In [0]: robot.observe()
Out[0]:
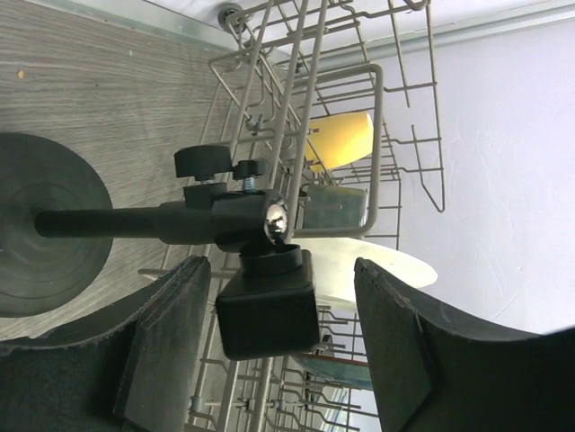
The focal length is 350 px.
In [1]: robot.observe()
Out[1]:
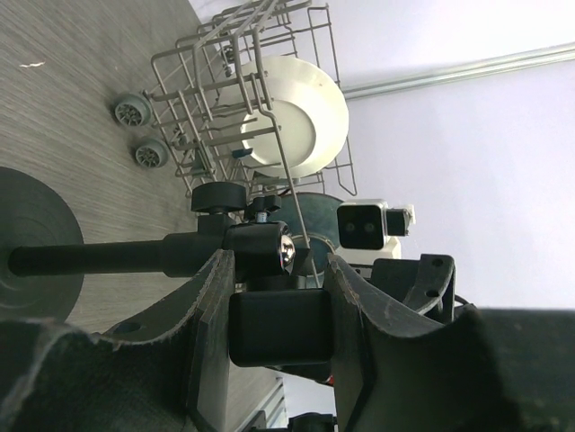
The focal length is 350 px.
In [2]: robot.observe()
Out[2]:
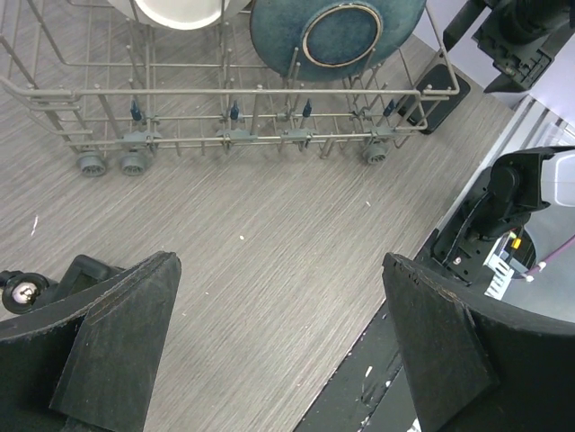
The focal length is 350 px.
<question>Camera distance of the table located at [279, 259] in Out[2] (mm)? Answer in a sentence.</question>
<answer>It's about 448 mm away.</answer>
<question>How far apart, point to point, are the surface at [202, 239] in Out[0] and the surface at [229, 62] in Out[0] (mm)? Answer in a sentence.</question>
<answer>I'd say 350 mm.</answer>
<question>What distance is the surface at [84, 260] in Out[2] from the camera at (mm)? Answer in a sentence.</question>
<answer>It's roughly 220 mm from the lens.</answer>
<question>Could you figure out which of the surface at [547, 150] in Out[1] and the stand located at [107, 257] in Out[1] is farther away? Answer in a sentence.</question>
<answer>The surface at [547, 150] in Out[1] is the more distant one.</answer>
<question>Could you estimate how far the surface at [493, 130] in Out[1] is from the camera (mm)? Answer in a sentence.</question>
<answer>It's 908 mm away.</answer>
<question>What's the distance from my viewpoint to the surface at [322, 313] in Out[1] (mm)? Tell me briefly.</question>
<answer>Close to 123 mm.</answer>
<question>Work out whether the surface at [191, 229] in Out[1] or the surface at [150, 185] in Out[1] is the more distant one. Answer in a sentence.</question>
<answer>The surface at [191, 229] in Out[1] is the farther one.</answer>
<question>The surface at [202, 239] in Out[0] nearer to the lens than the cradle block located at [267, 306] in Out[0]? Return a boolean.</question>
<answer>False</answer>
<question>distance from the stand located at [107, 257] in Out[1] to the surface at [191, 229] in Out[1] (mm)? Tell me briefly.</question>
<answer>Around 316 mm.</answer>
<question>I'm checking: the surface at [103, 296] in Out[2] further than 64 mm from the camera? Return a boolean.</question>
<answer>True</answer>
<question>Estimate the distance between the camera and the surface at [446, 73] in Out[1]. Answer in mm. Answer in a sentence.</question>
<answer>I'd estimate 930 mm.</answer>
